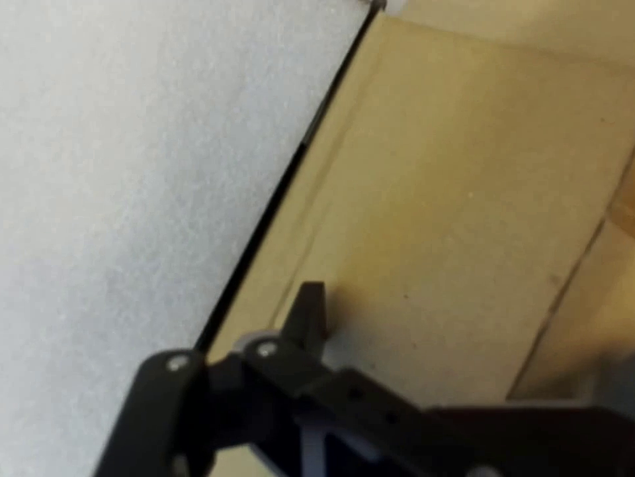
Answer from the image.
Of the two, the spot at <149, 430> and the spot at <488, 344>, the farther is the spot at <488, 344>.
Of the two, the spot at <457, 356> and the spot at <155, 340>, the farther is the spot at <155, 340>.
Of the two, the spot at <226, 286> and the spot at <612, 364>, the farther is the spot at <226, 286>.
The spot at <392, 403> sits 3 in from the camera.
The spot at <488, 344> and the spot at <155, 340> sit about 5 in from each other.
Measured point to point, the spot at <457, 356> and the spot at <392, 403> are 2 in apart.
